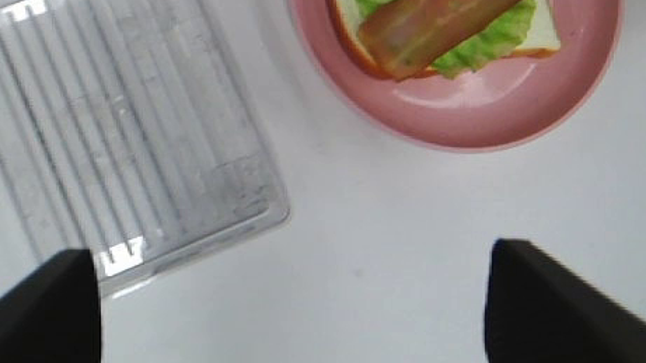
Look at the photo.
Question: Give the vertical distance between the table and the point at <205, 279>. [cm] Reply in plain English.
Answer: Its height is 0.0 centimeters.

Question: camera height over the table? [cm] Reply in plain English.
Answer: The camera is at 41.9 centimeters.

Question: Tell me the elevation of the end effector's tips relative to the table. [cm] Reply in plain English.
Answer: The tips are 29.6 centimeters up.

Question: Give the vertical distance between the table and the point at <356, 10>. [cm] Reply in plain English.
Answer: Its height is 2.4 centimeters.

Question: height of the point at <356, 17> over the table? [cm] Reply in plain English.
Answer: Its height is 2.4 centimeters.

